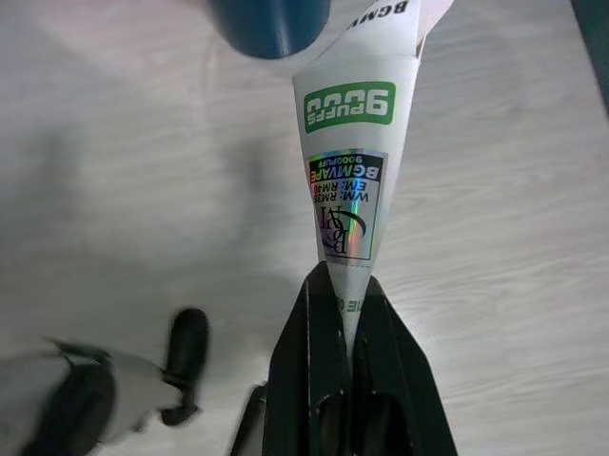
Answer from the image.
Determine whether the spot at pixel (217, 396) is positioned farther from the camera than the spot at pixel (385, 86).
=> yes
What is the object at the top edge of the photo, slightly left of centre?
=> A dark blue rounded object
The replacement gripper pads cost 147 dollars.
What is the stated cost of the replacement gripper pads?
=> 147 dollars
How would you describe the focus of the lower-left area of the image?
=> The lower-left area is noticeably blurred and out of focus.
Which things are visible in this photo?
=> The photo shows black gripper fingers, a printed white package, a dark blue rounded object, a blurred pale object with black parts, and a dark teal object at the right edge, over a light grey surface.
